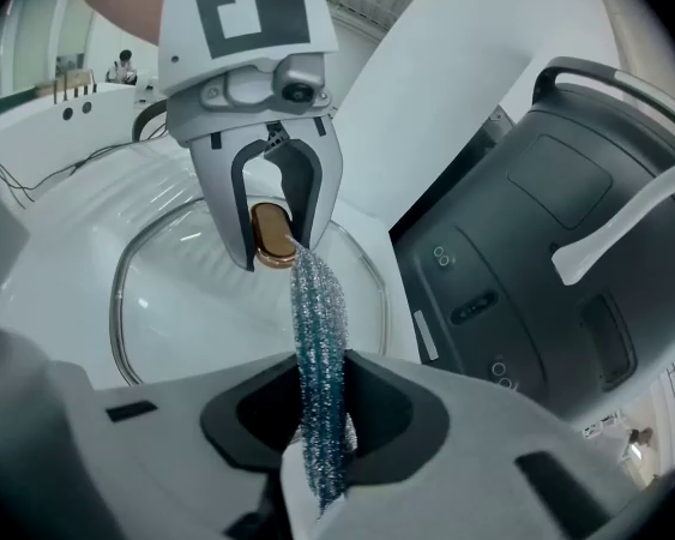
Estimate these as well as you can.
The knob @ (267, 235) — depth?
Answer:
Somewhere near 13.3 cm.
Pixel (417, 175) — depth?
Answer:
Somewhere near 33.6 cm.
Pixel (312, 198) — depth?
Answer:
Somewhere near 13.1 cm.
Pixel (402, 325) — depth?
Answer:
Somewhere near 21.3 cm.
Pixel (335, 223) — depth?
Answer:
Somewhere near 30.7 cm.
